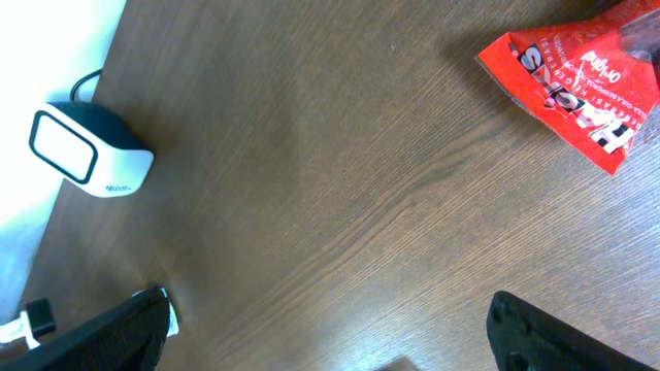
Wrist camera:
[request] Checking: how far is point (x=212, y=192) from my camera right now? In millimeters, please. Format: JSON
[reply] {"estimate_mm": 426}
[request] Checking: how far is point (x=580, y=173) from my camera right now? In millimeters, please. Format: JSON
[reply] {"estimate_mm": 256}
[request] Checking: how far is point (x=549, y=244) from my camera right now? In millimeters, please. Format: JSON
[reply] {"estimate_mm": 276}
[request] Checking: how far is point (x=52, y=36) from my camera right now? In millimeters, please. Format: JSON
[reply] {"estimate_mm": 395}
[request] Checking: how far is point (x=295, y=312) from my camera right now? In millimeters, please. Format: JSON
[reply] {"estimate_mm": 411}
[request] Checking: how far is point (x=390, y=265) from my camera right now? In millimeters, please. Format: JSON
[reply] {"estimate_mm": 342}
